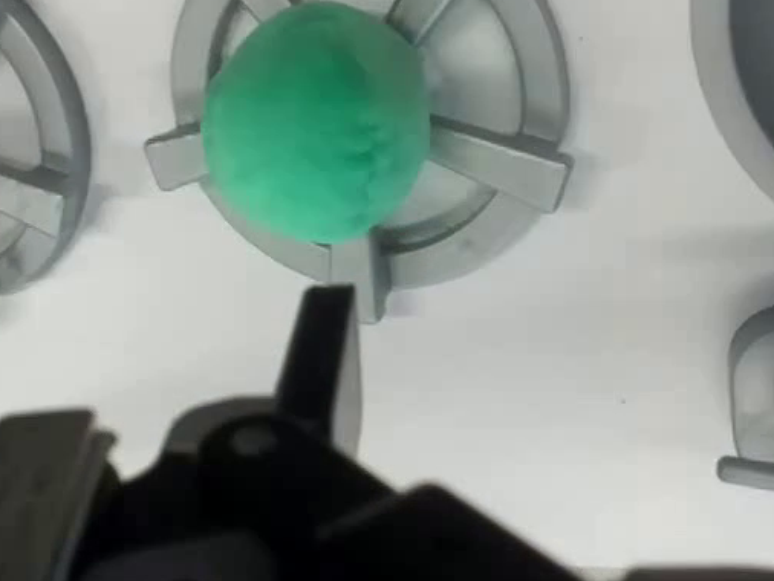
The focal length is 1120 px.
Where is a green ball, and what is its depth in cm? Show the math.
Pixel: (320, 113)
Edge pixels: (267, 229), (368, 14)
Span in pixels = √((368 - 267)² + (229 - 14)²) = 238 px
Actual span ≈ 6.8 cm
Depth = focal length × actual span / span in pixels = 1120 × 6.8 / 238 = 32.0 cm
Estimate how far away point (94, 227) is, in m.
0.422
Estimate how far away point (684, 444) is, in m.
0.398
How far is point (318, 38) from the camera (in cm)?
31.1
